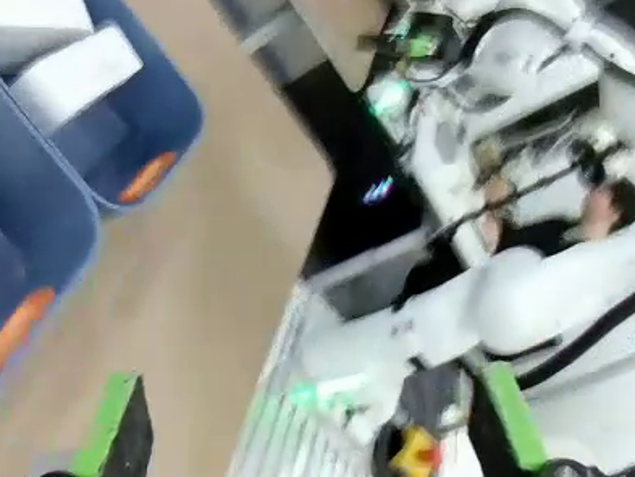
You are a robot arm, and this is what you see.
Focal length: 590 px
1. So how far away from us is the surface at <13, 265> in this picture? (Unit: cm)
39.8 cm
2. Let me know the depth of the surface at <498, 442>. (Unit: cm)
12.4 cm
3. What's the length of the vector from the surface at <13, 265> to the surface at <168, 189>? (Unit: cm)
22.4 cm
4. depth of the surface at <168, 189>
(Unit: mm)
597 mm
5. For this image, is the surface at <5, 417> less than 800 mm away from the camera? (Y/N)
Y
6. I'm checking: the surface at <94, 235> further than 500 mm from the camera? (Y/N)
N
